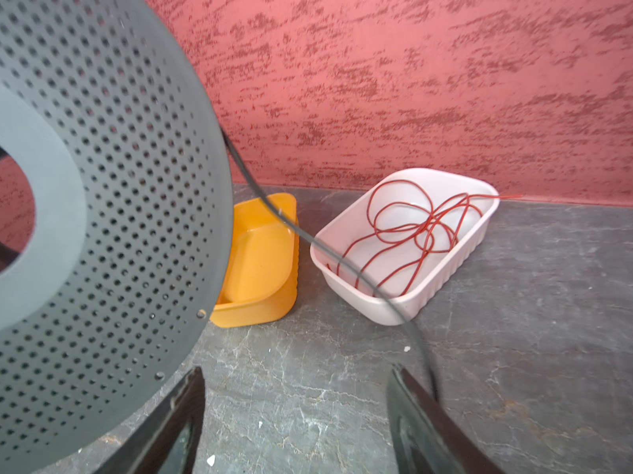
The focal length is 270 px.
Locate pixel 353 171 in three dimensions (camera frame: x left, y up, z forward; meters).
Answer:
(-0.077, 0.132, 0.580)

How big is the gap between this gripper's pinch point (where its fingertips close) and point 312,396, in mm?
241

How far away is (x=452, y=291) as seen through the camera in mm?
359

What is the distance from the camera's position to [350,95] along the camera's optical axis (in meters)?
0.475

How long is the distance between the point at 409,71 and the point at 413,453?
45.5cm

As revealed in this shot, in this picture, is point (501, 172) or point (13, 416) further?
point (501, 172)

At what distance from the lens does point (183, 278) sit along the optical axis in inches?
4.31

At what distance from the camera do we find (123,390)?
0.106 meters

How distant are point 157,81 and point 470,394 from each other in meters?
0.339

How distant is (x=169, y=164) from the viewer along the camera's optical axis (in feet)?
0.332

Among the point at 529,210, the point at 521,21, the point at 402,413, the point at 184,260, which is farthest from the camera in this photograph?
the point at 529,210

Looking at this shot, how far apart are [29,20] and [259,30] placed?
1.592ft

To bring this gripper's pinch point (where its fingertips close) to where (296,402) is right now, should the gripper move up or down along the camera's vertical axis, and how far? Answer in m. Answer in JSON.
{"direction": "down", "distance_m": 0.126}

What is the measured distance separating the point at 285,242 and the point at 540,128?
409 mm

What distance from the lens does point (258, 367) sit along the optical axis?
344 millimetres

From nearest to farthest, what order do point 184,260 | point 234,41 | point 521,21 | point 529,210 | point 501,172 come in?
point 184,260 < point 521,21 < point 529,210 < point 501,172 < point 234,41

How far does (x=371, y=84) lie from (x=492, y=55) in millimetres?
161

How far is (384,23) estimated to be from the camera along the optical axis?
0.386 m

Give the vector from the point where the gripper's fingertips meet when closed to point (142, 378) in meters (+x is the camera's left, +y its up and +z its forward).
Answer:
(0.064, -0.009, 0.014)

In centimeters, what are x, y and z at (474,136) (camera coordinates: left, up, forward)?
(-24.1, 14.6, 43.3)

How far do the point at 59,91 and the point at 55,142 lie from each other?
0.054 feet

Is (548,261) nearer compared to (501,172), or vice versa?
(548,261)

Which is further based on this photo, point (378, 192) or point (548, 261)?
point (378, 192)

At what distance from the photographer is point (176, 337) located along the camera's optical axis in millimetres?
112

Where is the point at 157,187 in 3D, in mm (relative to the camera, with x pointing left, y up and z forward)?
(64, 18, 100)

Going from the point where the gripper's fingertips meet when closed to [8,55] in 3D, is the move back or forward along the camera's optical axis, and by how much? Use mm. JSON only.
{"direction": "back", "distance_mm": 17}

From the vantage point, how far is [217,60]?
55.3cm
